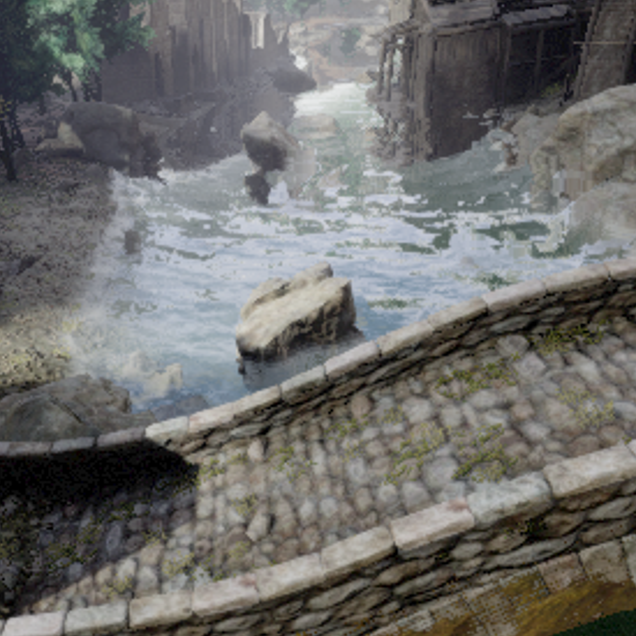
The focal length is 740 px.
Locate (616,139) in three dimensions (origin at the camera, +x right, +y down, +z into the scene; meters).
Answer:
(12.05, -7.01, 36.14)

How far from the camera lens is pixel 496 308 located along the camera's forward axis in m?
10.3

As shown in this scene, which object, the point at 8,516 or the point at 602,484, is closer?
the point at 602,484

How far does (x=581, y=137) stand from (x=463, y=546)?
34.9 meters

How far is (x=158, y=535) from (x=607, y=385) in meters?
5.68

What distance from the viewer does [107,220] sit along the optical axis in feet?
101

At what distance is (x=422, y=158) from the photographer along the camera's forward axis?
50.8 meters

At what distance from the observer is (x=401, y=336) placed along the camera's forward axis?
34.1 ft

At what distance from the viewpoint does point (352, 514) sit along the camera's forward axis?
28.1ft

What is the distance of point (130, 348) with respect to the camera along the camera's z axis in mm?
18917

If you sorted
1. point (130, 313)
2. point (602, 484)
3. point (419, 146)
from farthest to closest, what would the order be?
point (419, 146) > point (130, 313) > point (602, 484)

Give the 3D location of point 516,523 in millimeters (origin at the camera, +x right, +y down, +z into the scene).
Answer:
(1792, 1935, 7066)

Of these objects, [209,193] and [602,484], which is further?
[209,193]

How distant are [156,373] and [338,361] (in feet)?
28.7

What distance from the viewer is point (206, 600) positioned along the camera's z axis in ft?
23.4

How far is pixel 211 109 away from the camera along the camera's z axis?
252 ft

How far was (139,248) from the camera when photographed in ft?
91.3

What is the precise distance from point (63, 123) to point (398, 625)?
149 ft

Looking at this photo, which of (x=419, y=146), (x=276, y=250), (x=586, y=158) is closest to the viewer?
(x=276, y=250)

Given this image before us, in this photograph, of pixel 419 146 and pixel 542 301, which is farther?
pixel 419 146

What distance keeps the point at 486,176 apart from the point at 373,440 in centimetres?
3583

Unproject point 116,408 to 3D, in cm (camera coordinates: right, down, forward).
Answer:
(-367, 163, 1303)

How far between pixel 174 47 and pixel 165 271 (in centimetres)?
5815
